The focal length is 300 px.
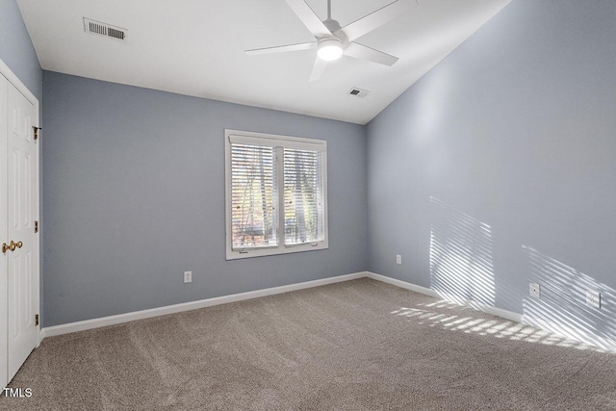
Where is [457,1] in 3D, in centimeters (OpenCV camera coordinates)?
(142, -194, 286)

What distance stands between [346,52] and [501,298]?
2930mm

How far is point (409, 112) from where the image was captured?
4.27 m

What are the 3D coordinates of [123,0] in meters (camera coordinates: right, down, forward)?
(-1.43, -1.59, 2.34)

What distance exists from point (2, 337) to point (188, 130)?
2.45 m

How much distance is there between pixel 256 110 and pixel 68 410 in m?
3.45

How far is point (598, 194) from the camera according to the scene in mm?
2500

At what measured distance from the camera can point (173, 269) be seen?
3459 mm

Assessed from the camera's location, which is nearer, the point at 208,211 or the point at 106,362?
the point at 106,362

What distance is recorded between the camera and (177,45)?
113 inches

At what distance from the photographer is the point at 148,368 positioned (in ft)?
7.47

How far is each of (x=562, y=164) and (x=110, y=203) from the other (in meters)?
4.40

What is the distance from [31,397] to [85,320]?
1.15 m

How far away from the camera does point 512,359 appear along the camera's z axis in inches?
91.5

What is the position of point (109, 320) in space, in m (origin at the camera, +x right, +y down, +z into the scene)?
(-2.04, 1.18, 3.10)

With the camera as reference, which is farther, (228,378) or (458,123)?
(458,123)

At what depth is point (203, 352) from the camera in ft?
8.23

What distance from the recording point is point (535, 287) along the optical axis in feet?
9.53

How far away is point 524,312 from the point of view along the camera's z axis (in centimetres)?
301

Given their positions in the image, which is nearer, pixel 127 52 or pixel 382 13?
pixel 382 13

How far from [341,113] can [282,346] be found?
338cm

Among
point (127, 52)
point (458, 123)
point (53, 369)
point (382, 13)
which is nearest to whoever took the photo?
point (382, 13)

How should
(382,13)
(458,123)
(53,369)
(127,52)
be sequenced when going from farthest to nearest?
(458,123) → (127,52) → (53,369) → (382,13)
